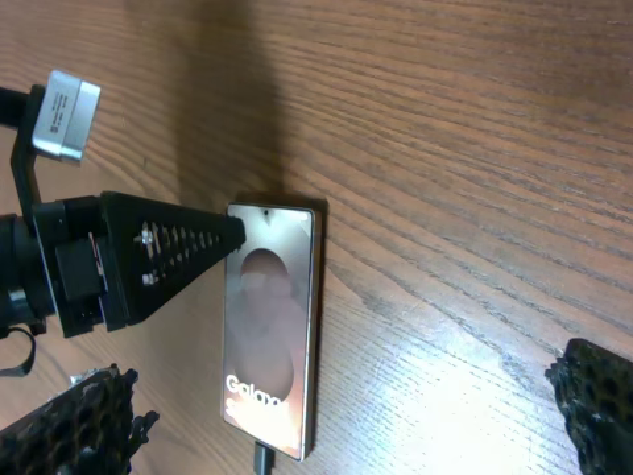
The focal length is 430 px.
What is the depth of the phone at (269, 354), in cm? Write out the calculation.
Physical span ~ 16.2 cm
Opposite edges: (267, 445), (274, 207)
Span in pixels = sqrt((274 - 267)**2 + (445 - 207)**2) = 238 px
Distance = focal length * physical span / span in pixels = 430 * 16.2 / 238 = 29.3 cm
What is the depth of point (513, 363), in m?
0.205
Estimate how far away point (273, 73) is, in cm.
27.4
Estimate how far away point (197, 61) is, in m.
0.314
